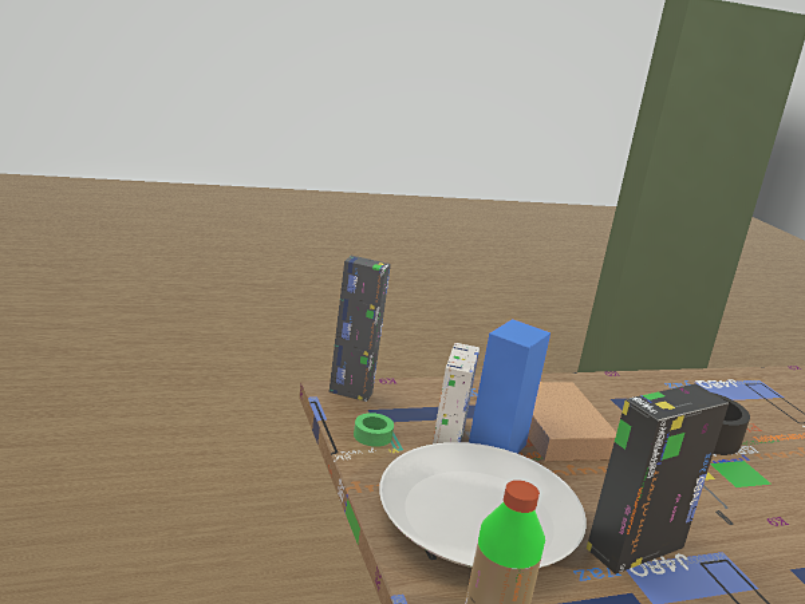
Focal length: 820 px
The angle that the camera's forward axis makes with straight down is 68°.
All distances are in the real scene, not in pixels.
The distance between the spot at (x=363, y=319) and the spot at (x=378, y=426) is 6in.
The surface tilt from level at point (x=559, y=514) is 29°.
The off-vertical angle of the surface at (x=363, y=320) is 0°.
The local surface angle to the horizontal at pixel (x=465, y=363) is 1°.
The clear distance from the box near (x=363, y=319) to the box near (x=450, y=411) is 4in.
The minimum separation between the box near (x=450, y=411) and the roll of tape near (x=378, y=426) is 2in.
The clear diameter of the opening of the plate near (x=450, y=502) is 9in.
